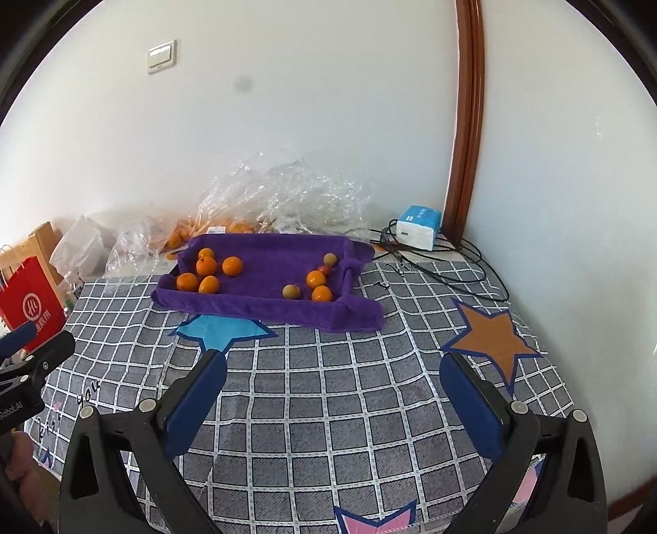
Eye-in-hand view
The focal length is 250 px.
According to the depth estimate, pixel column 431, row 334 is 13.5 inches from the camera.
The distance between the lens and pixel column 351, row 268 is 16.4 inches.
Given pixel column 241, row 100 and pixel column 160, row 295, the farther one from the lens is pixel column 241, row 100.
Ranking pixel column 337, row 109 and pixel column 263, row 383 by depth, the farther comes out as pixel column 337, row 109.
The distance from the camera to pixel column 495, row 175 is 19.2 inches.
